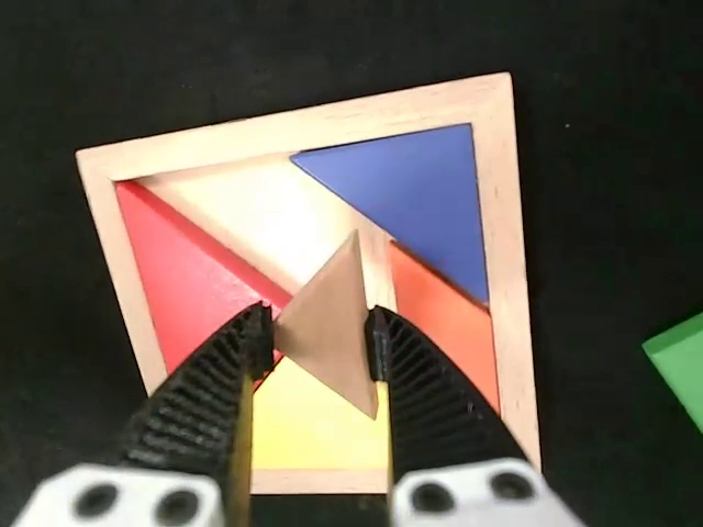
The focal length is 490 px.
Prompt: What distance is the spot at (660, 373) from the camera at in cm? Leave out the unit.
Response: 14.2

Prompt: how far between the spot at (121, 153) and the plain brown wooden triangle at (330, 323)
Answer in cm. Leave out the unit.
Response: 8.5

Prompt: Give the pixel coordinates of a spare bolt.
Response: Can't see any spare bolt.

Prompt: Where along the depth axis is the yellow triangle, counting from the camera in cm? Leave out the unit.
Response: 16.4

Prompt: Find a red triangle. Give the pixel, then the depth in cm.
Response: (187, 264), 15.5 cm

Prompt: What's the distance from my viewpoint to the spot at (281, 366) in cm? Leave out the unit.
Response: 15.9

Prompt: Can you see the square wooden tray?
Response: Yep.

